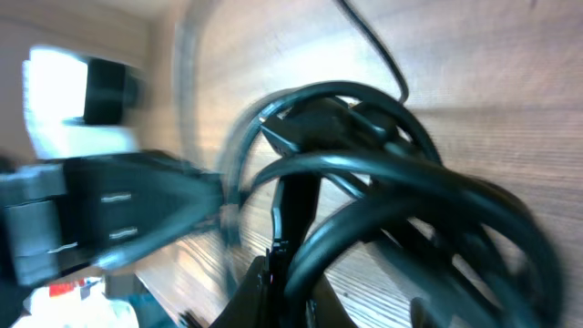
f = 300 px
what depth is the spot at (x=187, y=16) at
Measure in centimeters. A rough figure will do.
About 69 centimeters.
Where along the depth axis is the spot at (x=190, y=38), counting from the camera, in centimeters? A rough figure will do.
66 centimeters, roughly.
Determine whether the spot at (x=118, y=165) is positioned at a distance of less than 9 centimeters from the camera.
No
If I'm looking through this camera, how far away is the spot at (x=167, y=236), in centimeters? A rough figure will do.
16 centimeters or so.
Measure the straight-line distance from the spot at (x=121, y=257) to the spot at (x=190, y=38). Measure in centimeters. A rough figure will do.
Straight line: 61 centimeters.
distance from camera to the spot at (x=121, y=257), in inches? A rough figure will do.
Approximately 7 inches.
